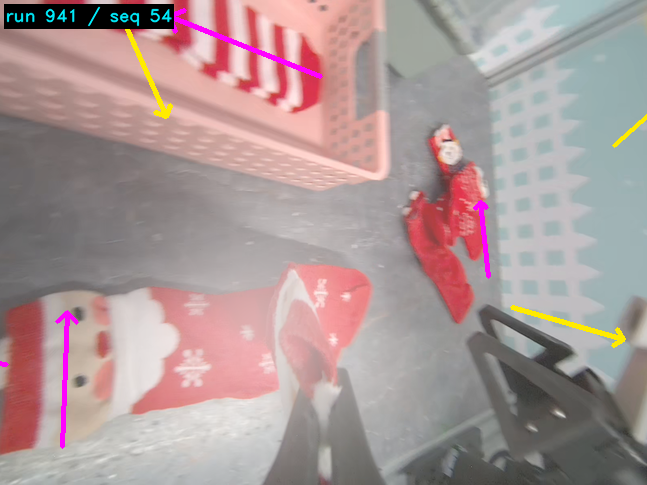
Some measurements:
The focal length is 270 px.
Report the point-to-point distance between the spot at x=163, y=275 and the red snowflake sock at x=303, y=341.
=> 15.7 centimeters.
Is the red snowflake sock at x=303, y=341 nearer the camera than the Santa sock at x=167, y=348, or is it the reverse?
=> The red snowflake sock.
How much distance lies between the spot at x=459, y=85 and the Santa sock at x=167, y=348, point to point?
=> 67.5 centimeters.
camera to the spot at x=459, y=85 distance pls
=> 57.4 centimeters.
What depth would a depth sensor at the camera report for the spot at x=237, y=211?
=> 23.9 centimeters.
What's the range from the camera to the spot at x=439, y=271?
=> 42.7 centimeters.
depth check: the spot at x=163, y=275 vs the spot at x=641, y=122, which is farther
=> The spot at x=641, y=122.
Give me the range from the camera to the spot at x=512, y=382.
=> 21.5 centimeters.
